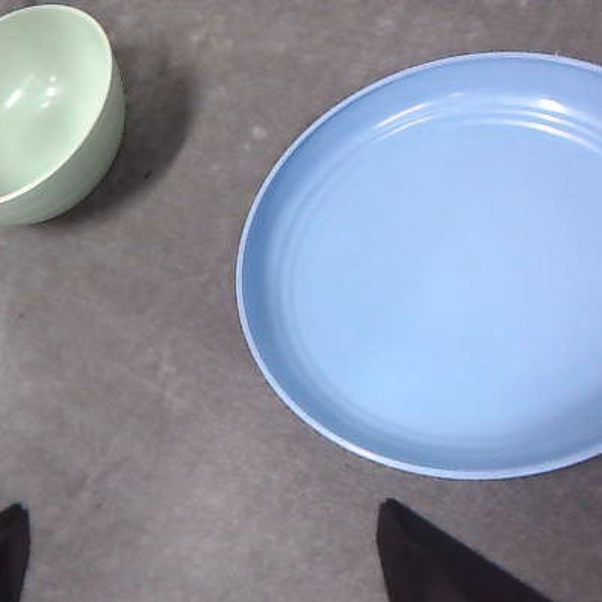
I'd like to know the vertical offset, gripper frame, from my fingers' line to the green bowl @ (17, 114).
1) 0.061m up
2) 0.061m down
1)
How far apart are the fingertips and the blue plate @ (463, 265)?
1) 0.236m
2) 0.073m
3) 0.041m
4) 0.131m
1)
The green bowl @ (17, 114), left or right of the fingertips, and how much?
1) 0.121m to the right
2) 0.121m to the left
2)
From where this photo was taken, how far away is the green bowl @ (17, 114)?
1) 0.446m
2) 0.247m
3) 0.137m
1)
